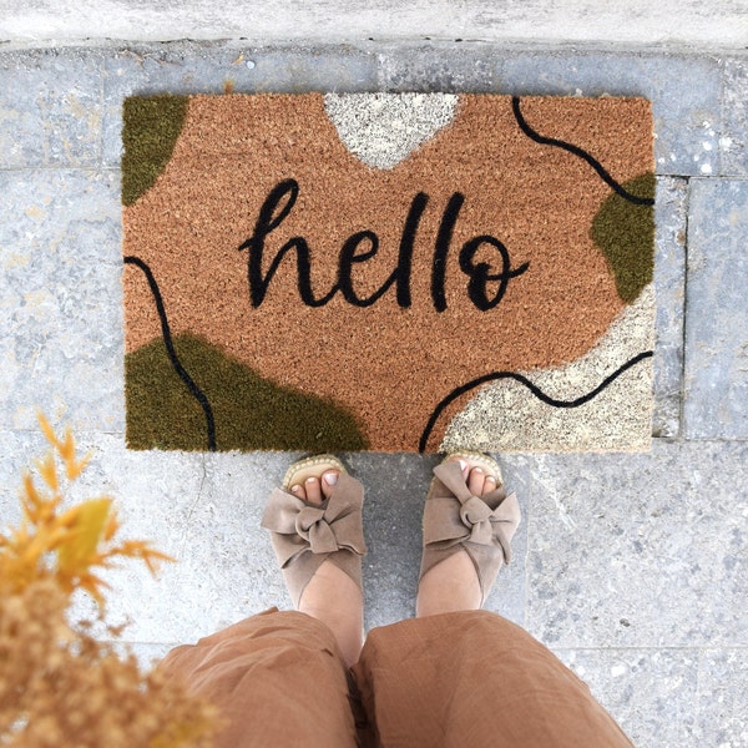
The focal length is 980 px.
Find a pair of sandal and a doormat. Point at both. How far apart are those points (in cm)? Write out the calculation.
Pair of sandal: at (347, 535), depth ~ 109.4 cm
Doormat: at (388, 273), depth ~ 110.1 cm
Gap across the image ~ 29.8 cm
Depth gap = 110.1 - 109.4 = 0.7 cm
Distance = sqrt(gap across the image**2 + depth gap**2) = sqrt(29.8**2 + 0.7**2) = 29.8 cm
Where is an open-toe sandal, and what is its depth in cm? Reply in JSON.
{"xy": [469, 519], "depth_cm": 108.9}
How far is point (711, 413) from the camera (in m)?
1.117
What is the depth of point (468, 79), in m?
1.105
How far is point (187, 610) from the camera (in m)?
1.131
